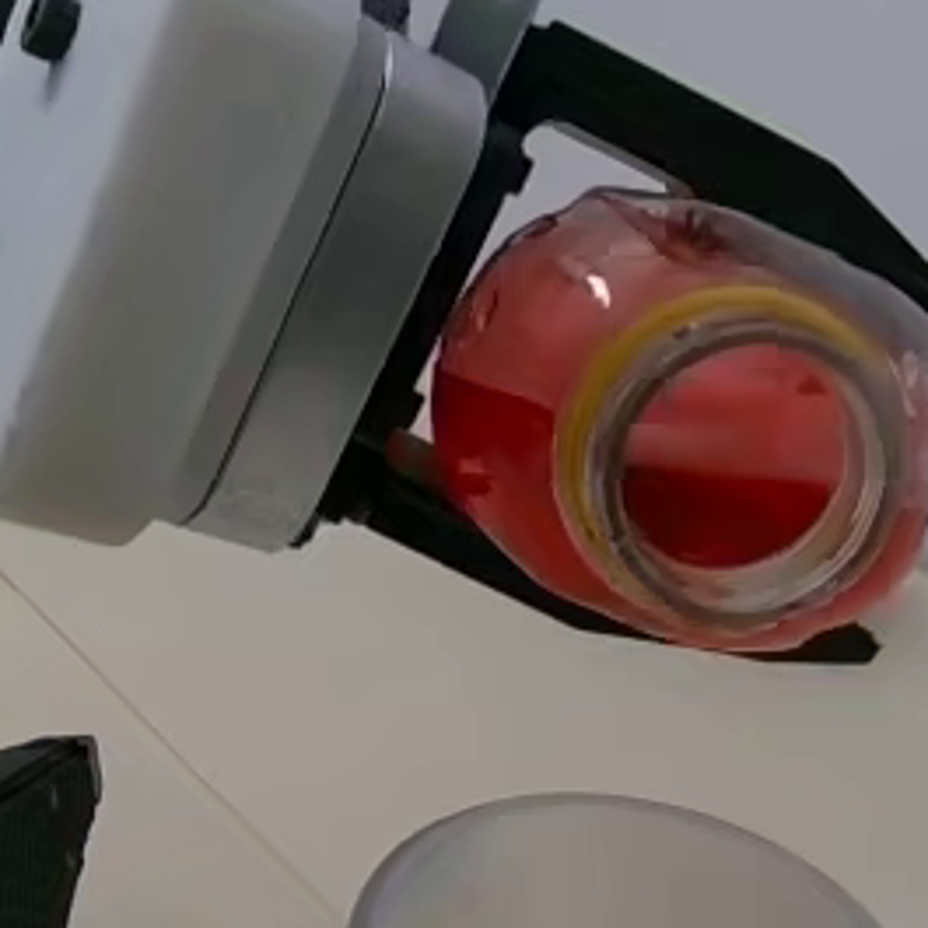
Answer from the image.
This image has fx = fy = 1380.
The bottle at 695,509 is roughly 5.5 cm across.
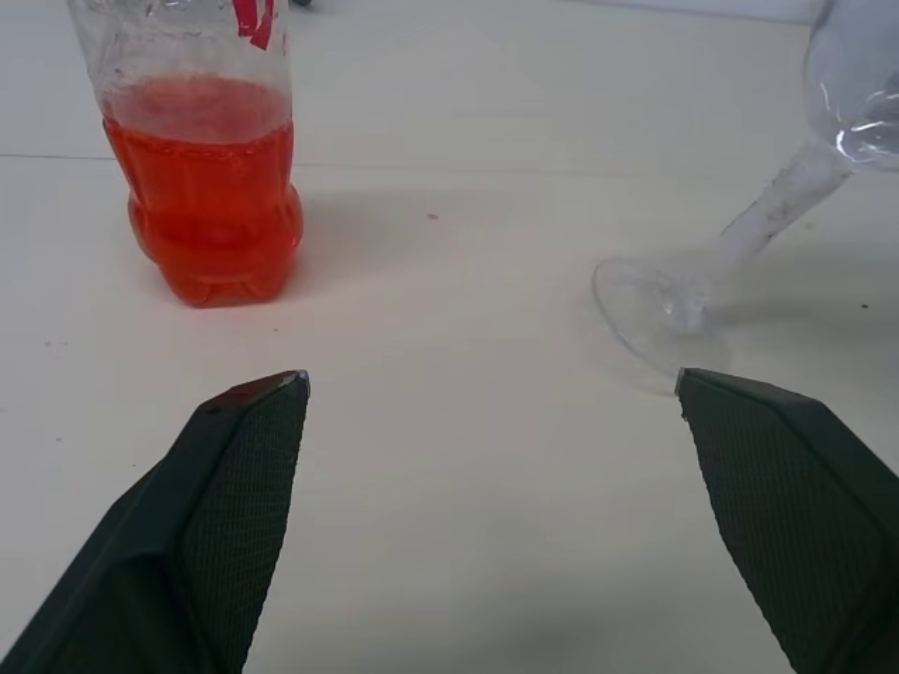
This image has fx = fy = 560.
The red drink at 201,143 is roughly 5.4 cm across.
